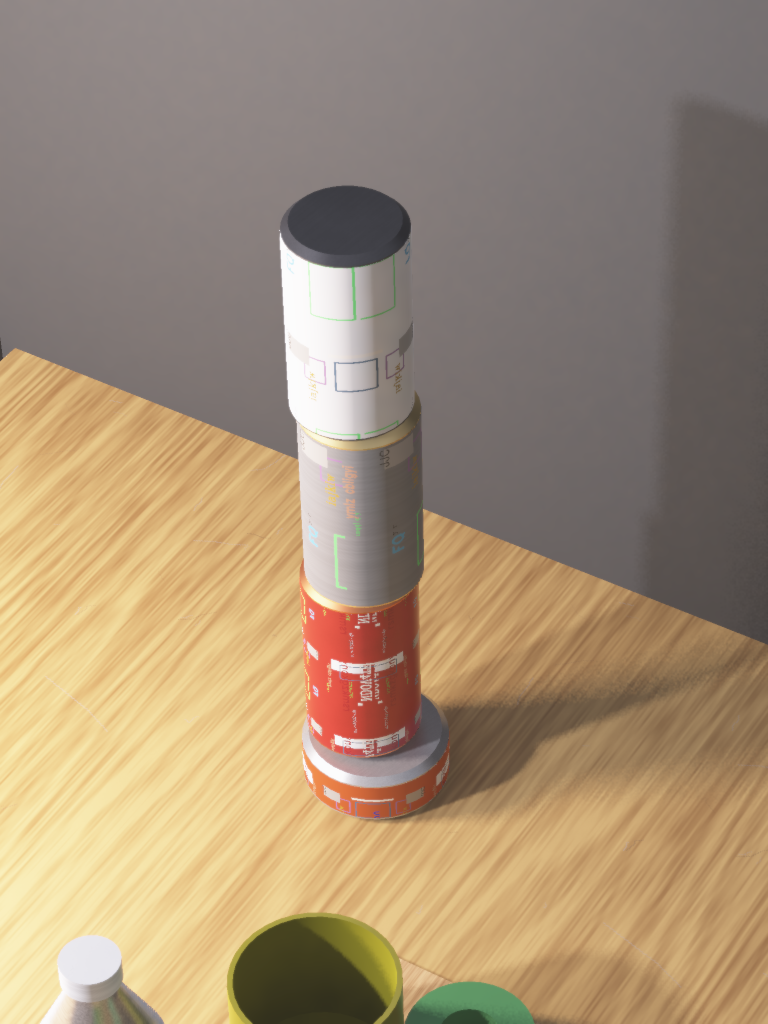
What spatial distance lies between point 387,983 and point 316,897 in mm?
130

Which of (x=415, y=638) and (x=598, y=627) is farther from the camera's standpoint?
(x=598, y=627)

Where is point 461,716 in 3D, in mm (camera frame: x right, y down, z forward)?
(46, 121, 1958)

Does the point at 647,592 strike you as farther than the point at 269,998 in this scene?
Yes

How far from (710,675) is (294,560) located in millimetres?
273

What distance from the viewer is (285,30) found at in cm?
190.8

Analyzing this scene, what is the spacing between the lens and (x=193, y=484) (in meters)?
2.117

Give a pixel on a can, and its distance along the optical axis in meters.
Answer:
(361, 672), 1.835 meters

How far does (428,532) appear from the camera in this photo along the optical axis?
2078 mm

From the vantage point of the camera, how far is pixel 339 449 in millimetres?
1721

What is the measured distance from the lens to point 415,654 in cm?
185.4

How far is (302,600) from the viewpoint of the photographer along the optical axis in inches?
72.06

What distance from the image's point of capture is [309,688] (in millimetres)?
1870

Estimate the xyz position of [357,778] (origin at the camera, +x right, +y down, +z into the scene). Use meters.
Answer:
(-0.015, 0.151, 1.876)

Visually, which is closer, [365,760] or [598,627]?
[365,760]

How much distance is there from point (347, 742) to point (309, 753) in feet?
0.099

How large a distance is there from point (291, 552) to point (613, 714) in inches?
9.55

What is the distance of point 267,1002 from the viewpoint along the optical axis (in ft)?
5.784
